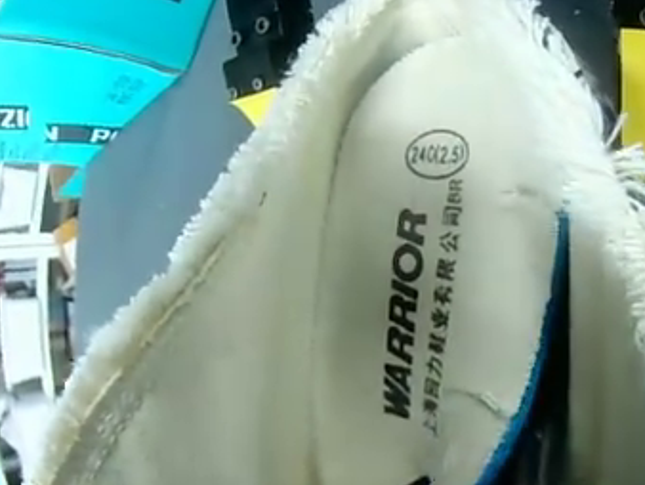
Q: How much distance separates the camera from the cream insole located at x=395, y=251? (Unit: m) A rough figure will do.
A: Approx. 0.10 m.
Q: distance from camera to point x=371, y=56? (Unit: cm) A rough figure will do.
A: Approx. 10 cm.
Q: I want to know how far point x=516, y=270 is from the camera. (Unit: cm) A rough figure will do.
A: Approx. 8 cm.
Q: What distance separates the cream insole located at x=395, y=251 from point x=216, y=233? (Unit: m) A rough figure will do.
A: Approx. 0.04 m.
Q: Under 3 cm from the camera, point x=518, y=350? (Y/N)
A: N.
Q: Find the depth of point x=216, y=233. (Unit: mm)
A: Approx. 85 mm.
